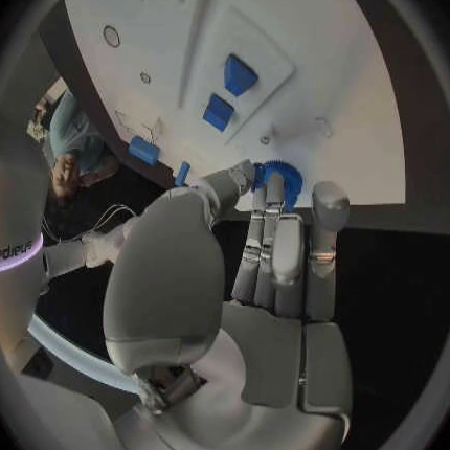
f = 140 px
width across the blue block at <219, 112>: 21 millimeters.
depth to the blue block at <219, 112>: 104 millimeters.
